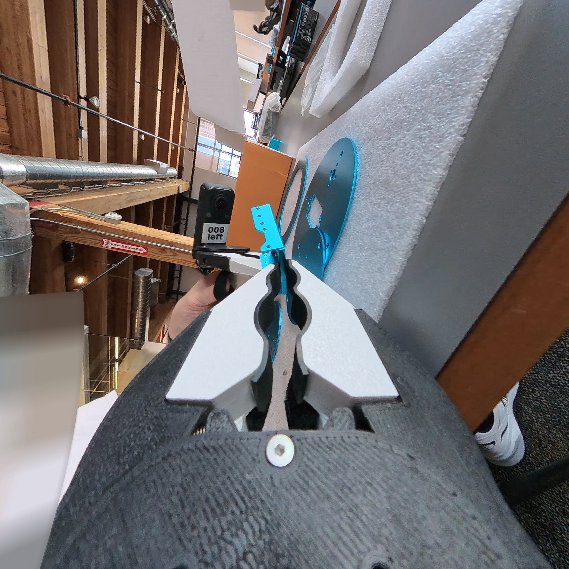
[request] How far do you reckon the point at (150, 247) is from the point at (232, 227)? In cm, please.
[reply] approx 264.9 centimetres
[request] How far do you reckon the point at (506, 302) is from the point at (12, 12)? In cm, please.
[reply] approx 445.1 centimetres
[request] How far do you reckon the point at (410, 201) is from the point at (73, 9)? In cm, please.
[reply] approx 499.2 centimetres
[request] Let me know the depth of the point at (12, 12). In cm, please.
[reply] I'd estimate 234.3 centimetres.
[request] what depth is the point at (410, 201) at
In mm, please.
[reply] The depth is 96 millimetres.
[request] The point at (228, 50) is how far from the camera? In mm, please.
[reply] It's about 352 millimetres away.
